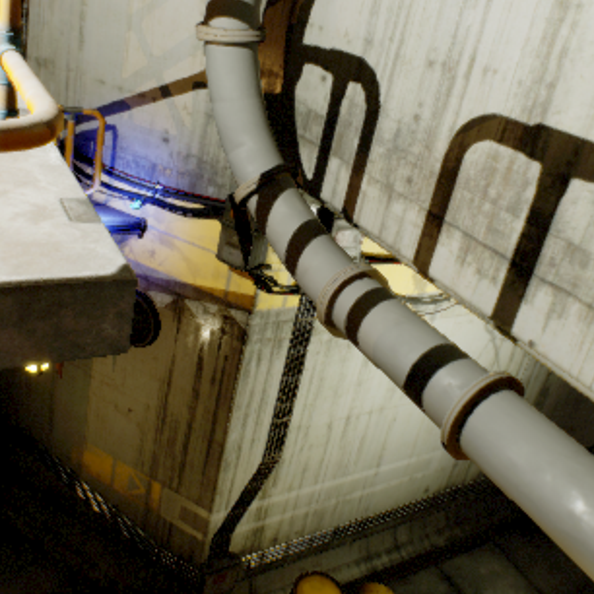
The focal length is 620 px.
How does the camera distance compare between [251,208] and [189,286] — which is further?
[189,286]

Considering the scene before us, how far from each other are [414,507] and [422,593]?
1.33m

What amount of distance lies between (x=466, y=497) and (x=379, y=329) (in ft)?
31.2

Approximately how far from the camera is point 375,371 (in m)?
9.52

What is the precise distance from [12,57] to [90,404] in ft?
26.7

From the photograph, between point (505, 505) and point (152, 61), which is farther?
point (505, 505)

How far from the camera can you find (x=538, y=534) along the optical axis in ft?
43.6

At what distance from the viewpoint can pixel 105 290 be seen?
1.53 m

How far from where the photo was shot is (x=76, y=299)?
150 cm

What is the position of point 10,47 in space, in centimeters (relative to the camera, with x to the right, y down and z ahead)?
(-107, -93, 217)

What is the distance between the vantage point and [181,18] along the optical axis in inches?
262

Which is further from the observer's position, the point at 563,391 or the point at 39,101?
the point at 563,391

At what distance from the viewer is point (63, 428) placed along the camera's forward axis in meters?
10.00

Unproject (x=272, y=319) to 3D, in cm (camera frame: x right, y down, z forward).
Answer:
(-32, 23, 793)

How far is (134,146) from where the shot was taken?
755 cm

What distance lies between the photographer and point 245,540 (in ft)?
32.6

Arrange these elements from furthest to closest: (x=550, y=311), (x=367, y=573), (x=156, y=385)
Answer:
1. (x=367, y=573)
2. (x=156, y=385)
3. (x=550, y=311)

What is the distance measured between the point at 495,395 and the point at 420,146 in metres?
2.00

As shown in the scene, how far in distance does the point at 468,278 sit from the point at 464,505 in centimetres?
965

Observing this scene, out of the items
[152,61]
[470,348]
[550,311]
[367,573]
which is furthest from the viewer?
[367,573]

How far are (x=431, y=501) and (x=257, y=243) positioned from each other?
743 cm

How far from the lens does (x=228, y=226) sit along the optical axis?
6939 mm

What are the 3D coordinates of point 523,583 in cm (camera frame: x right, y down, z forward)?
(404, 503, 1216)
